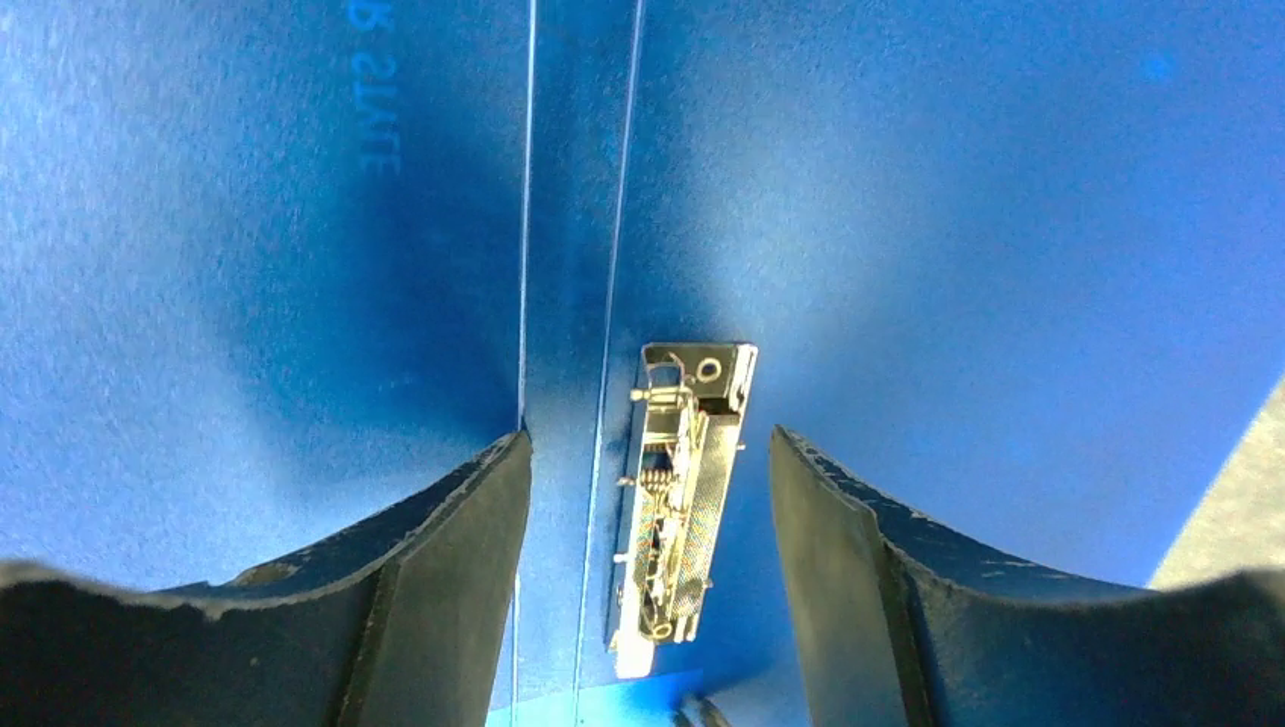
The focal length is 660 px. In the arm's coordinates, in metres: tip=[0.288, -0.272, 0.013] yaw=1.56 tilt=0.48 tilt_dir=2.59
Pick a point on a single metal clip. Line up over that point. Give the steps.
Single metal clip: at (688, 502)
Going straight down, the gripper lands at: (634, 427)
Error right in the image ≈ 0.013 m
Error up in the image ≈ -0.024 m
Image right, in the arm's axes = (cos(yaw), sin(yaw)) = (cos(1.56), sin(1.56)) = (0.011, 1.000)
Image up, in the arm's axes = (-sin(yaw), cos(yaw)) = (-1.000, 0.011)
Move = error right · image right + error up · image up = 0.013 · (0.011, 1.000) + (-0.024) · (-1.000, 0.011) = (0.024, 0.013) m
Goal = tip + move = (0.288, -0.272) + (0.024, 0.013) = (0.312, -0.259) m
Length of the move = √(0.024² + 0.013²) = 0.027 m
Lined up already (within 0.02 m)? 0.027 ≥ 0.02, so no
